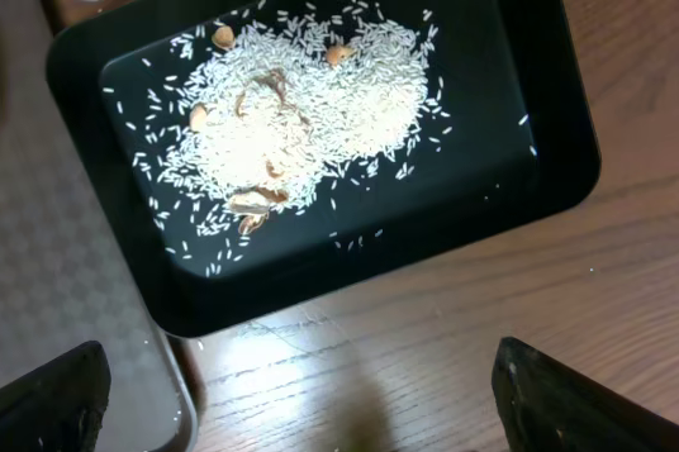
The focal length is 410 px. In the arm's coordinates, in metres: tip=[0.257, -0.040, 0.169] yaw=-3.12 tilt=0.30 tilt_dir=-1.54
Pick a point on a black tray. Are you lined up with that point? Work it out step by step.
Black tray: at (525, 139)
Spot straight below the gripper: (294, 244)
Gap right in the picture ≈ 0.147 m
Gap up in the picture ≈ 0.070 m
Picture right, in the arm's axes = (cos(yaw), sin(yaw)) = (cos(-3.12), sin(-3.12)) = (-1.000, -0.022)
Picture up, in the arm's axes = (-sin(yaw), cos(yaw)) = (0.022, -1.000)
Move = gap right × picture right + gap up × picture up = 0.147 × (-1.000, -0.022) + 0.070 × (0.022, -1.000) = (-0.145, -0.073) m
Target = tip + move = (0.257, -0.040) + (-0.145, -0.073) = (0.112, -0.113) m
Distance to move = √((-0.145)² + (-0.073)²) = 0.162 m
Lined up (within 0.02 m)? 0.162 ≥ 0.02, so no
